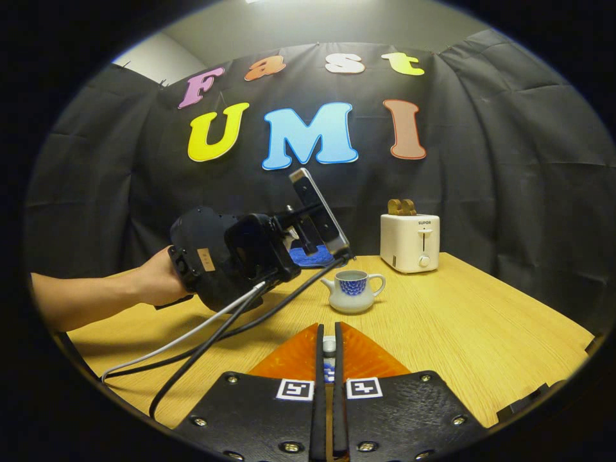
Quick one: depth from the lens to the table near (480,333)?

About 18 cm

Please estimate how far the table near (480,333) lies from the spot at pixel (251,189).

About 81 cm

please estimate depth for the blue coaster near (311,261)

About 63 cm

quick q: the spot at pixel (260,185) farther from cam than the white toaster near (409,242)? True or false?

True

